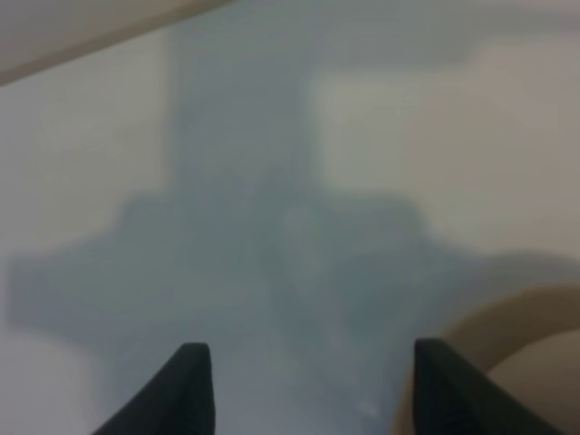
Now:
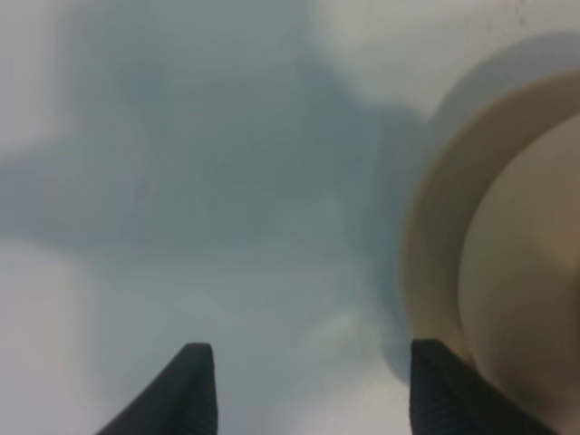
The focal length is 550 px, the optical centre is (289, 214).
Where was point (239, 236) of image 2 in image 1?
out of view
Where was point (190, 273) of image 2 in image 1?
out of view
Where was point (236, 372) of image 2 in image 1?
out of view
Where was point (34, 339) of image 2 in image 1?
out of view
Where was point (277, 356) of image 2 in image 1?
out of view
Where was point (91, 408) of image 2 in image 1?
out of view
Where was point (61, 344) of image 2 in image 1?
out of view
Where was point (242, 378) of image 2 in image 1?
out of view
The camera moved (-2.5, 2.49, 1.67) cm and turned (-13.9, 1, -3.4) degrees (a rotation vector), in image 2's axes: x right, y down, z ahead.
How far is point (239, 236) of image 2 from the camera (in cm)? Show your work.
Match in image 1: out of view, so can't triangulate
Depth ≈ 15.2 cm
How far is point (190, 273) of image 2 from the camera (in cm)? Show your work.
Match in image 1: out of view, so can't triangulate
Depth ≈ 15.2 cm
